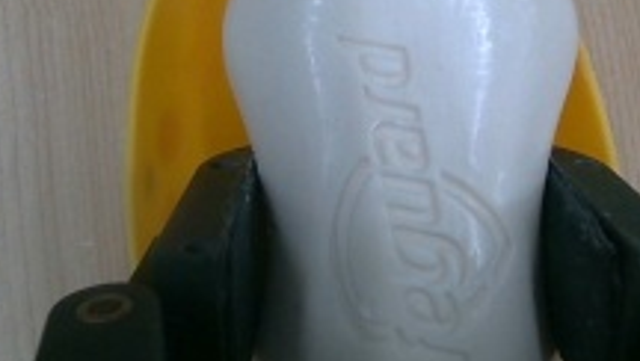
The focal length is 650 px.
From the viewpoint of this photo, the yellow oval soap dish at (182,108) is 4 in away.
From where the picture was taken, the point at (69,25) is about 6 in away.
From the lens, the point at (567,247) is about 3 in away.
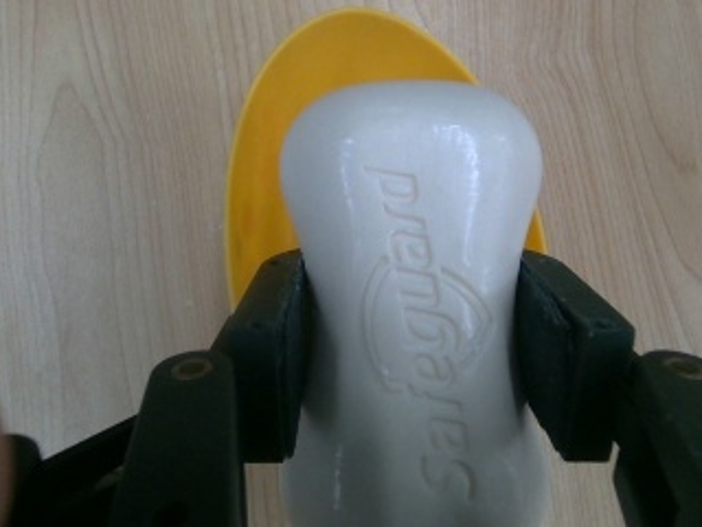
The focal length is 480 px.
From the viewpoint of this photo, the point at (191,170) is 7 in away.
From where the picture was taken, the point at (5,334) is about 6 in away.
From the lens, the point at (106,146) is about 7 in away.
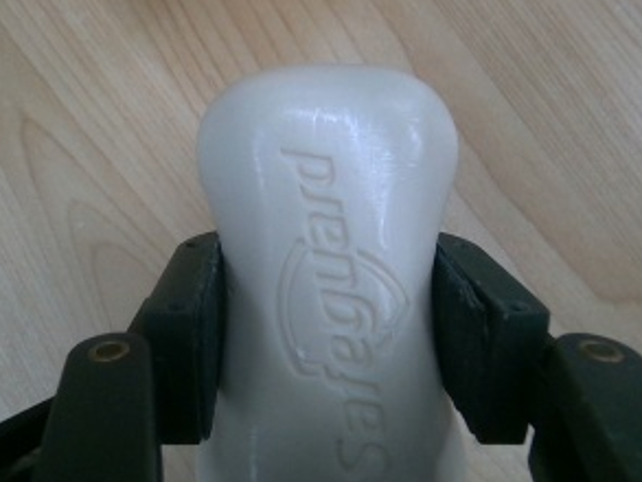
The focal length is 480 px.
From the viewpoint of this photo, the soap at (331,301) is 3 in away.
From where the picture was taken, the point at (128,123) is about 6 in away.
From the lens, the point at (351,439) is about 3 in away.
